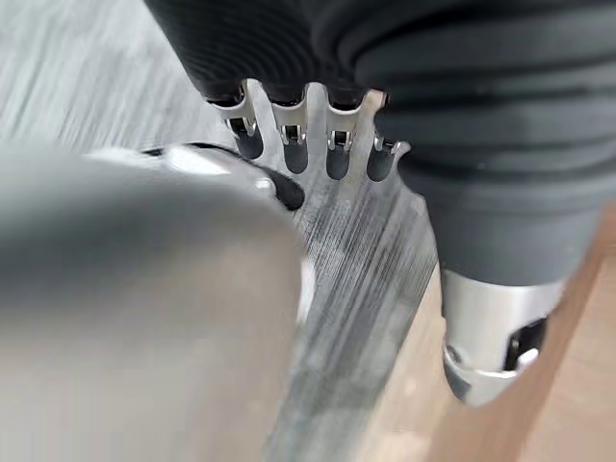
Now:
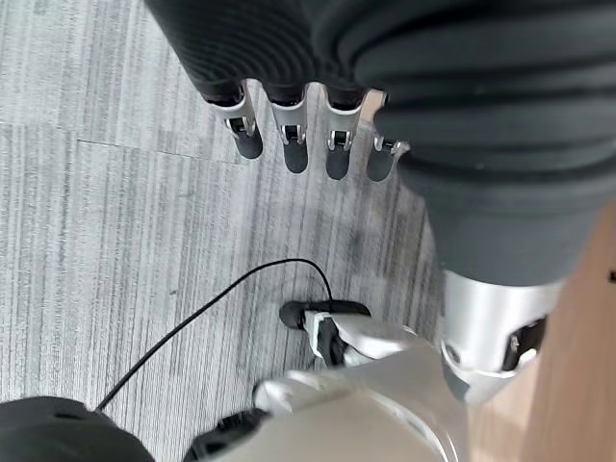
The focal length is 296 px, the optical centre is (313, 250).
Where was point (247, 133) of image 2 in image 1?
on the gripper
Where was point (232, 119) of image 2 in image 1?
on the gripper
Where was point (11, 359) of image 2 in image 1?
out of view
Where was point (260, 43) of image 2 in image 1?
on the gripper
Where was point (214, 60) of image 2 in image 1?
on the gripper
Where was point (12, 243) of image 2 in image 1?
out of view
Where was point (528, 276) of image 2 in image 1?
on the gripper
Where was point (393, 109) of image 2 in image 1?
on the gripper
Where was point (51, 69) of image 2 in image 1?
out of view
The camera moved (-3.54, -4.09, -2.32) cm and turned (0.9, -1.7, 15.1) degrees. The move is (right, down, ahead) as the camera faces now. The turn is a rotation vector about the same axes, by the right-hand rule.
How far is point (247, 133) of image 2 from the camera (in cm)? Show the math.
In image 1: it moves with the camera, so can't triangulate
Estimated depth: about 16.2 cm
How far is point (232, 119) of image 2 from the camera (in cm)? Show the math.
In image 1: it moves with the camera, so can't triangulate
Estimated depth: about 14.9 cm
